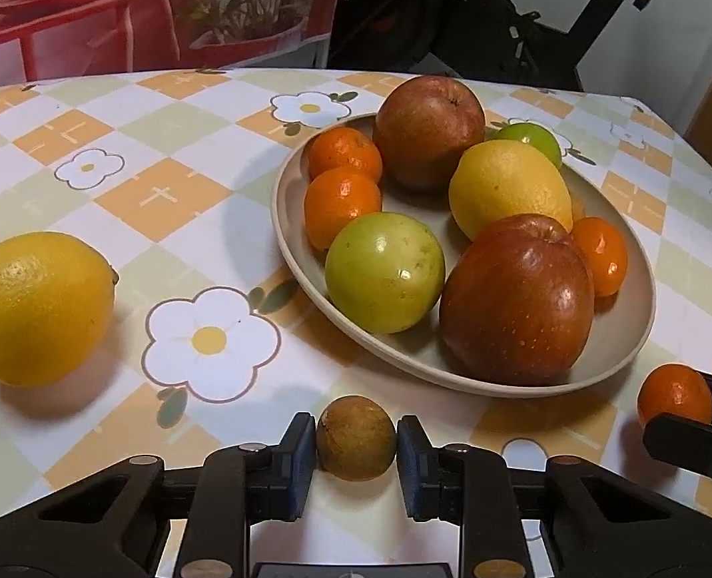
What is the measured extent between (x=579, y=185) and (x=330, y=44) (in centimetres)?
113.6

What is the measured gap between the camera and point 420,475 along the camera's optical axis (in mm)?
104

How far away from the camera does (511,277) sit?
16.5cm

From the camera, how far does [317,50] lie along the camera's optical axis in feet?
3.907

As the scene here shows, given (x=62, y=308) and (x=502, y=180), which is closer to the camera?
(x=62, y=308)

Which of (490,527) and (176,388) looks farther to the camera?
(176,388)

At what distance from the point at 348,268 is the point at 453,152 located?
0.098 meters

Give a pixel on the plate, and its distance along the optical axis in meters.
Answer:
(627, 338), 0.201 meters

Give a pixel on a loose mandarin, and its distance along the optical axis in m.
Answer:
(675, 395), 0.160 m

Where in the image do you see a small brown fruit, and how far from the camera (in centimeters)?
(357,448), 13.8 centimeters

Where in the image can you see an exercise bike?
[552, 58]

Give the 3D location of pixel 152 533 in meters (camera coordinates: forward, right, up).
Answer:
(0.078, -0.037, -0.044)

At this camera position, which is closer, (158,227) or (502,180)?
(502,180)

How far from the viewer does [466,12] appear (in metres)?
1.063

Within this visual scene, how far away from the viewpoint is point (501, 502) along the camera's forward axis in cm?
7.8

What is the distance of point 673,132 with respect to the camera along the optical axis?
458 mm

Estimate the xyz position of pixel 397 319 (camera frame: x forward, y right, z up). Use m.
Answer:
(0.182, 0.015, -0.011)

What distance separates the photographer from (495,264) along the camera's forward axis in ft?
0.559

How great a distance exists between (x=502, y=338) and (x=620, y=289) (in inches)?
4.35

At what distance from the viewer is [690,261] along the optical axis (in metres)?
0.286

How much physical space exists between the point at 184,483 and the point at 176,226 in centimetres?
16.9
